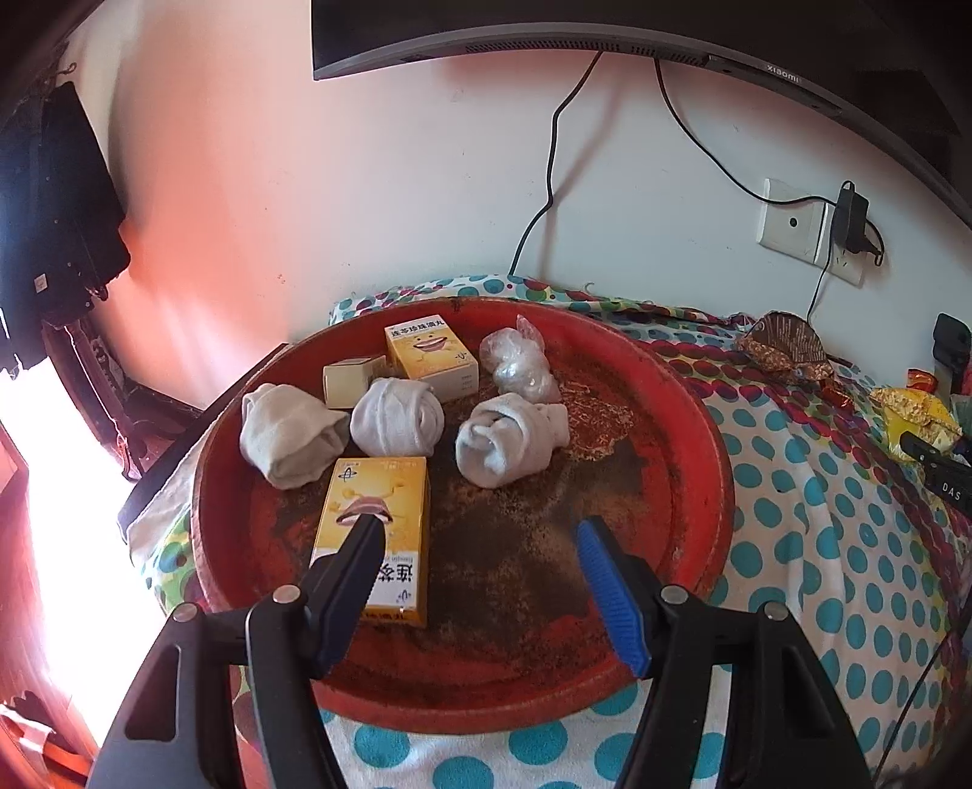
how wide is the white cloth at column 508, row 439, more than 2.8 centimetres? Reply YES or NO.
YES
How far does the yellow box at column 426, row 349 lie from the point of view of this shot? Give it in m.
0.276
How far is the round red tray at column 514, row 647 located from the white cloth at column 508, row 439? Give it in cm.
10.7
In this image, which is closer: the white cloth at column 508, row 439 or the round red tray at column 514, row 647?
round red tray
